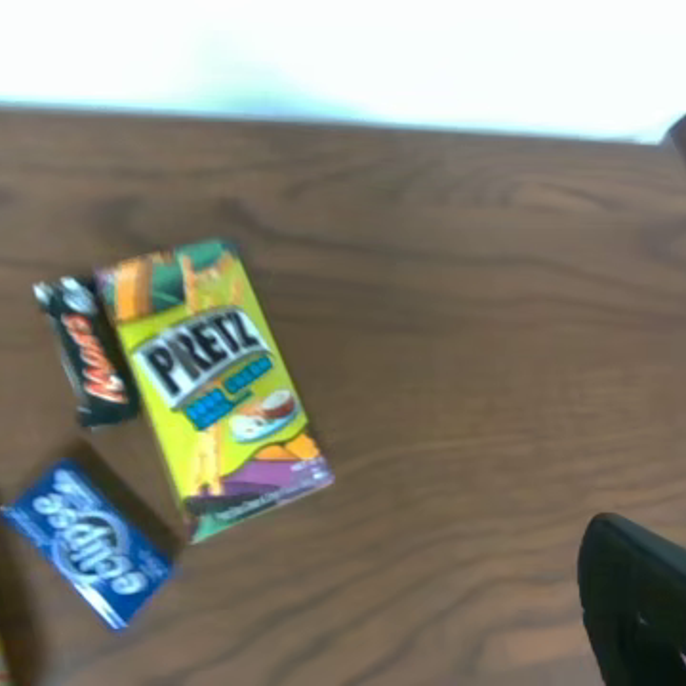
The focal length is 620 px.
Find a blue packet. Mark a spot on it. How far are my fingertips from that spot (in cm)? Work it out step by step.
Where the fingertips would meet: pixel (267, 567), depth ≈ 9.5 cm
Blue packet: pixel (94, 545), depth ≈ 28.3 cm
Forward = object depth − fingertip depth = 28.3 − 9.5 = 18.8 cm
Right of the fingertips ≈ -8.0 cm
Down from the fingertips ≈ 5.9 cm
Straight-line distance = √(forward² + right² + down²) = √(18.8² + (-8.0)² + 5.9²) = 21.3 cm
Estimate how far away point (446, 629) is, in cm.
32.6
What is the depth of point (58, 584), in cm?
29.5
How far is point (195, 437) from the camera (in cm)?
30.0
